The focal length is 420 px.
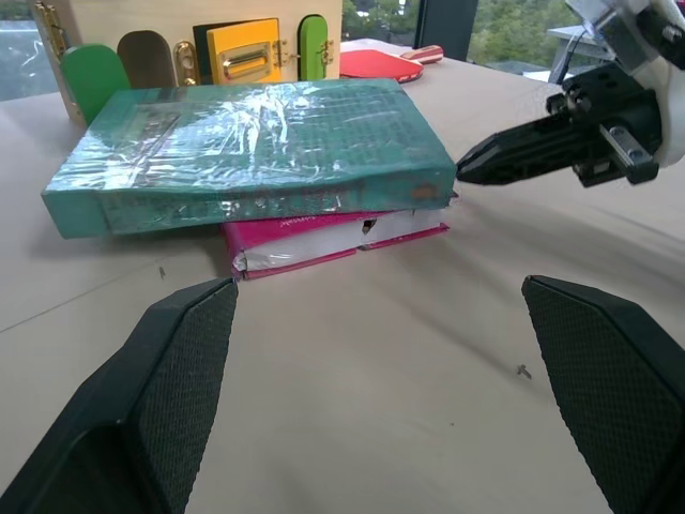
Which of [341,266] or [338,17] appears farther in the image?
[338,17]

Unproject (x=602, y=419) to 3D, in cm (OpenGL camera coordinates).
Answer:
(4.6, -2.8, -7.4)

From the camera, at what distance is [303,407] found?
0.181m

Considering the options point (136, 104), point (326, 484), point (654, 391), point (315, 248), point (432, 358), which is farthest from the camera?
point (136, 104)

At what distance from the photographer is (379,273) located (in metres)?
0.259

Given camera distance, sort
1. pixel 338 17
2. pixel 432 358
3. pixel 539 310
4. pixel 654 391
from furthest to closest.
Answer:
1. pixel 338 17
2. pixel 432 358
3. pixel 539 310
4. pixel 654 391

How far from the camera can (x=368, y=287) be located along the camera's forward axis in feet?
0.815

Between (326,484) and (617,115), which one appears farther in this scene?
(617,115)

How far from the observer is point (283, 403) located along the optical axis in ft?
0.597

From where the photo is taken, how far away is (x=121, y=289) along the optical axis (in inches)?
9.21

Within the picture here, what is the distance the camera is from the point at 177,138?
27.6 centimetres

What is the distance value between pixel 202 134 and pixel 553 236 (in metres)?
0.253

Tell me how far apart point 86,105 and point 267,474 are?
1.063ft

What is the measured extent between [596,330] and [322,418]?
0.127 m

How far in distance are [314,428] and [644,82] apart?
0.252 m

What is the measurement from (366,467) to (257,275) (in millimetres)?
127

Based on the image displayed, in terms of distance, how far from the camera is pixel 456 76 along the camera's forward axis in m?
0.656

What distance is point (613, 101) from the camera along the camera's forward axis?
0.234 metres

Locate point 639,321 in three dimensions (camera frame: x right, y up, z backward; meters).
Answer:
(0.050, -0.010, -0.070)

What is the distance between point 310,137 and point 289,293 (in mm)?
110

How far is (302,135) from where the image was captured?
0.285 m

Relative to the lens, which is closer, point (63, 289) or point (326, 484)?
point (326, 484)

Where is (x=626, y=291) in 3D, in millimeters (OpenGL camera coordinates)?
(172, -18, -254)
